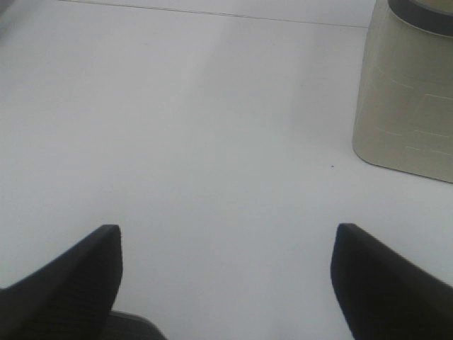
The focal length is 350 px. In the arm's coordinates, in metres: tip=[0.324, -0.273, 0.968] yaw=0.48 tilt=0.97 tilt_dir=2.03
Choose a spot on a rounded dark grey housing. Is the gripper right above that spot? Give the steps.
Rounded dark grey housing: at (134, 326)
Going straight down, the gripper lands: below the picture
Error right in the picture ≈ -0.075 m
Error up in the picture ≈ 0.016 m
Picture right, in the arm's axes = (cos(yaw), sin(yaw)) = (cos(0.48), sin(0.48)) = (0.887, 0.462)
Picture up, in the arm's axes = (-sin(yaw), cos(yaw)) = (-0.462, 0.887)
Move = error right * picture right + error up * picture up = -0.075 * (0.887, 0.462) + 0.016 * (-0.462, 0.887) = (-0.074, -0.020) m
New position = tip + move = (0.324, -0.273) + (-0.074, -0.020) = (0.250, -0.293) m
Distance to move = sqrt((-0.074)^2 + (-0.020)^2) = 0.077 m
Lined up (within 0.02 m)? 0.077 >= 0.02, so no
